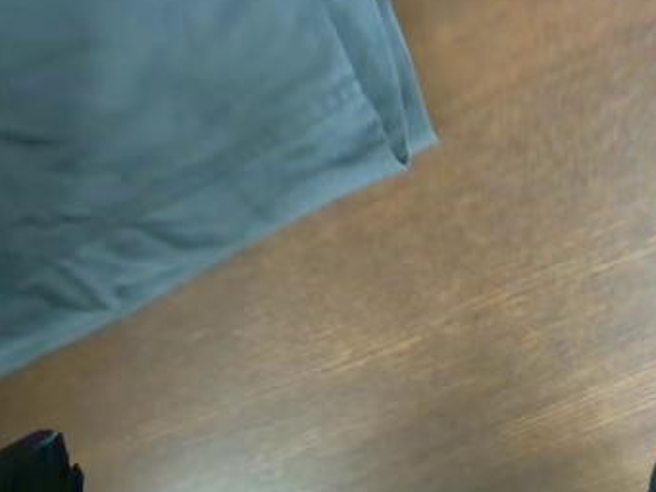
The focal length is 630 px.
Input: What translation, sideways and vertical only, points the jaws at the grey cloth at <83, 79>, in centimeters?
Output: Slide 13.1 centimeters left and 1.8 centimeters up.
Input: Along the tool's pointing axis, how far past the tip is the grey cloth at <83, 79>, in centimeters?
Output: 22.2 centimeters in the pointing direction.
